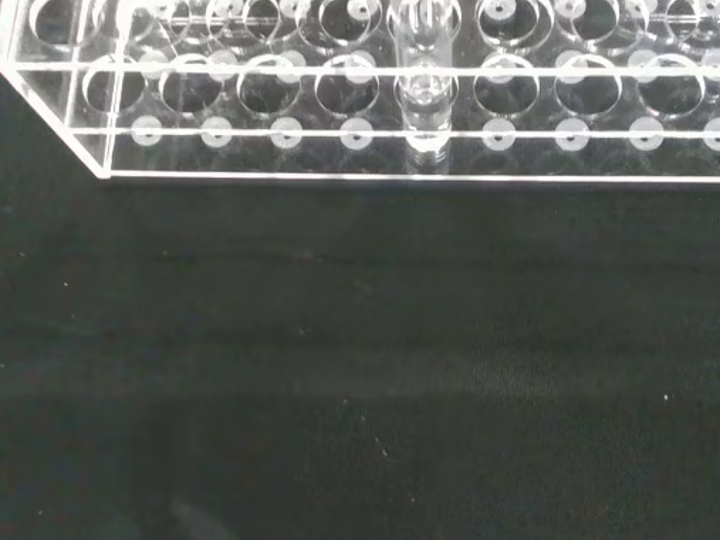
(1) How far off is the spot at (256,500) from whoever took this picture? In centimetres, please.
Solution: 26.3 cm.
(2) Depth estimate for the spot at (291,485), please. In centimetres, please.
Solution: 26.4 cm.
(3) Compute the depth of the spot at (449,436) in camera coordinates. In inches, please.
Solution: 10.4 in.
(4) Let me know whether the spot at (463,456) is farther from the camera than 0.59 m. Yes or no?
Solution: No.
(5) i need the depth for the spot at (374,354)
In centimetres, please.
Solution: 27.5 cm.
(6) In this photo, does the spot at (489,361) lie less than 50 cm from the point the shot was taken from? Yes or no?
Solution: Yes.
